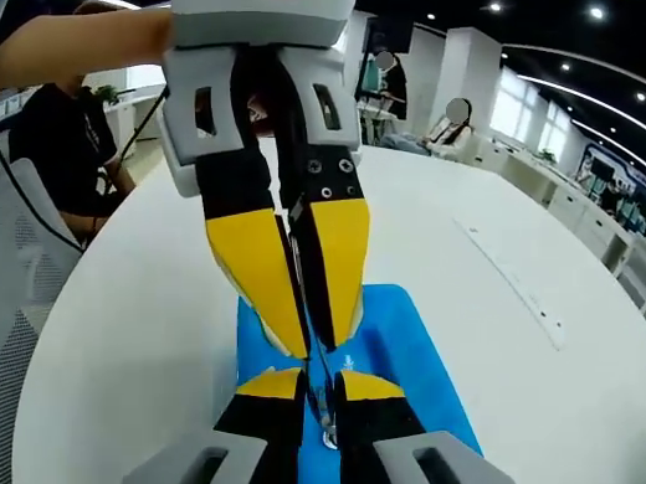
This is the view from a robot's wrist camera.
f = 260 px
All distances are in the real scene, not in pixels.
**Question:** Let me check the distance from pixel (423,251) to pixel (237,276).
**Answer:** About 310 millimetres

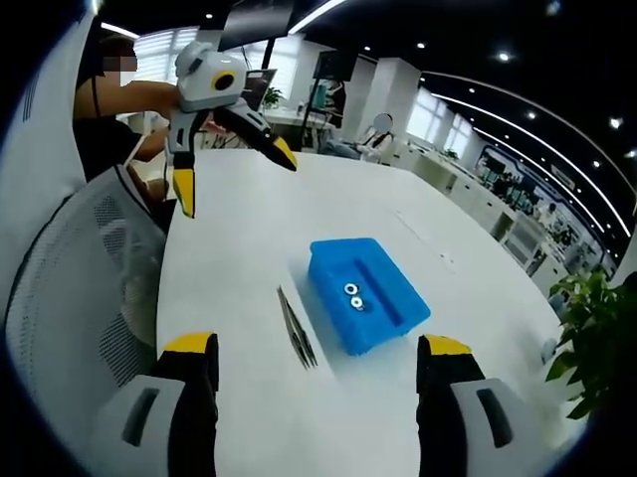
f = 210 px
**Question:** Let me check the distance from pixel (359,110) to the blue container located at (367,290).
**Answer:** About 4960 millimetres

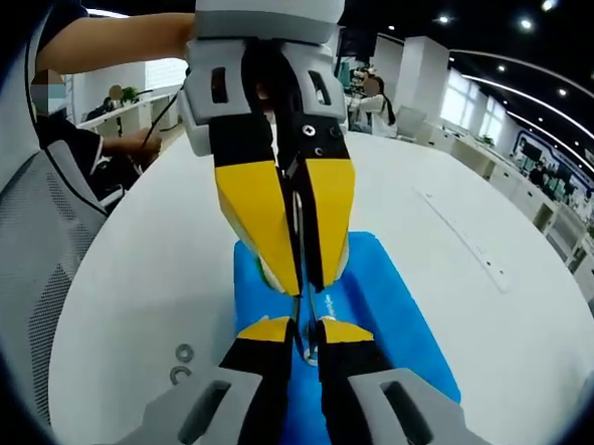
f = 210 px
**Question:** Let me check the distance from pixel (326,346) to pixel (342,160).
**Answer:** About 76 millimetres

